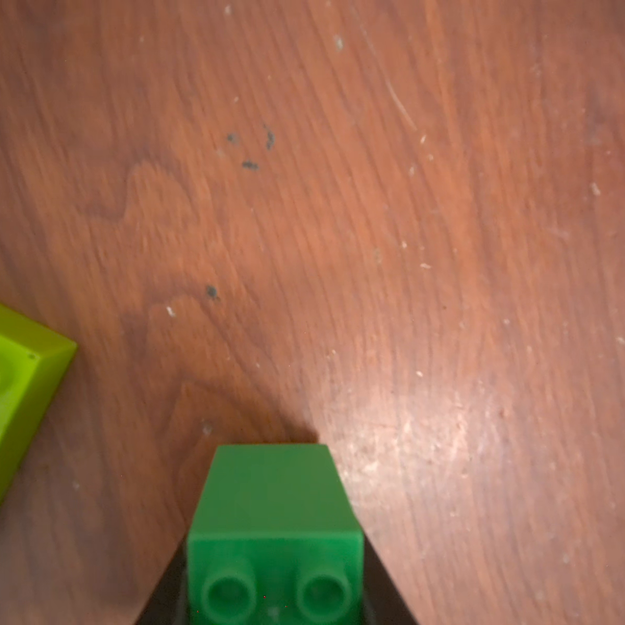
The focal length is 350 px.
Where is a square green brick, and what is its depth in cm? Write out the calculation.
Position in the image: (275, 537)
Edges: (188, 534), (363, 534)
Apparent size = 363 - 188 = 175 px
True size: about 3.3 cm
Distance = focal length * true size / apparent size = 350 * 3.3 / 175 = 6.6 cm
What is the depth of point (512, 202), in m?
0.11
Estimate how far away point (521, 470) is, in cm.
11.4
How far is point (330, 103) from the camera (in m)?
0.10
